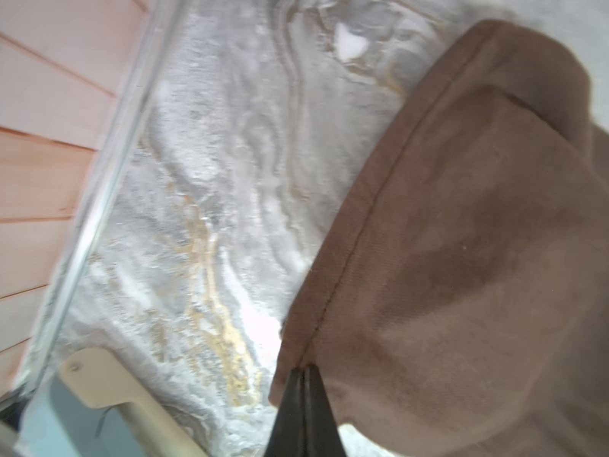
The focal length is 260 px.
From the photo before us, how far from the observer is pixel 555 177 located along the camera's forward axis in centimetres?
14.1

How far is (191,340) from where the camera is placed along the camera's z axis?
19.2 cm

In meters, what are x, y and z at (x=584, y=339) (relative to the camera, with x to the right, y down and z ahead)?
(0.158, 0.059, 0.144)

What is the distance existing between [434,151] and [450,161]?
0.010 meters

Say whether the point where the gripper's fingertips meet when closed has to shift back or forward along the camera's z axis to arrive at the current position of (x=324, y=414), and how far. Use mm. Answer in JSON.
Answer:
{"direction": "back", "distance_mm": 24}

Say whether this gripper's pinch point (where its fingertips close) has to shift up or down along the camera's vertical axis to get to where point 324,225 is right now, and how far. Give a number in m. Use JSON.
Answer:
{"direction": "up", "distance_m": 0.055}

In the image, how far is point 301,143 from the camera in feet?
0.561

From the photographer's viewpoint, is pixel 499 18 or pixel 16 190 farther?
pixel 16 190

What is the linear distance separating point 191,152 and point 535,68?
8.34 inches

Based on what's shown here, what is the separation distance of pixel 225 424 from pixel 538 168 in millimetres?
263

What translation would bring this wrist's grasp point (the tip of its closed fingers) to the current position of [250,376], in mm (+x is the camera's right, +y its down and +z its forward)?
(-39, 51, 97)

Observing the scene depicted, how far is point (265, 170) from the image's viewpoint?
0.574ft

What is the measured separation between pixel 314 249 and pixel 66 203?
231mm

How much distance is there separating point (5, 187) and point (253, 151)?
18.2cm

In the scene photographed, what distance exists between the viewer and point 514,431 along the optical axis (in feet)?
0.511

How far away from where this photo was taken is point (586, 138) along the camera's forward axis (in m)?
0.143

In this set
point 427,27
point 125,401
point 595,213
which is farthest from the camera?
point 125,401

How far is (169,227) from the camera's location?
0.186 m

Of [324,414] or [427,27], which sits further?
[427,27]

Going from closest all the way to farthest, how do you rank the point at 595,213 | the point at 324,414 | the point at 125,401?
the point at 324,414, the point at 595,213, the point at 125,401

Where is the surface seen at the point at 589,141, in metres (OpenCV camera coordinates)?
(0.158, -0.045, 0.144)

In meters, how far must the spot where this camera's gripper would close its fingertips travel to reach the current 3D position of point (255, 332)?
0.101

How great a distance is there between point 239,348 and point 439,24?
23.8 cm

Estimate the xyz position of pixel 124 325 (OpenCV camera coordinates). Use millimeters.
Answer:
(-140, 71, 197)

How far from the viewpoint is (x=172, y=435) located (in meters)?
0.191

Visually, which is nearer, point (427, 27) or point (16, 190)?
point (427, 27)

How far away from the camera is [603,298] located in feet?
0.456
